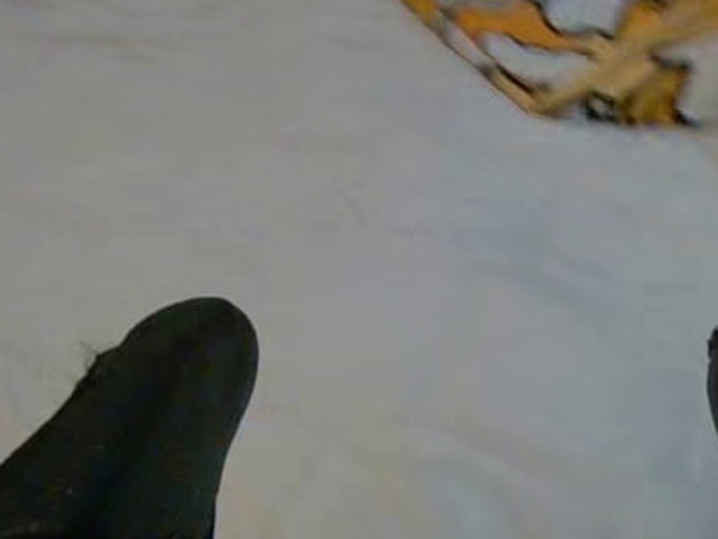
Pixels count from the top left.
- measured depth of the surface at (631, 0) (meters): 0.550
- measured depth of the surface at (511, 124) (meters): 0.464
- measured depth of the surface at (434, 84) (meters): 0.507
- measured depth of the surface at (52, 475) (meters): 0.064
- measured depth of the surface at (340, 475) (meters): 0.301
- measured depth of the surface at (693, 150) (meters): 0.427
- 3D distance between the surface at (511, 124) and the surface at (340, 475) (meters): 0.264
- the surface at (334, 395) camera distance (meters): 0.328
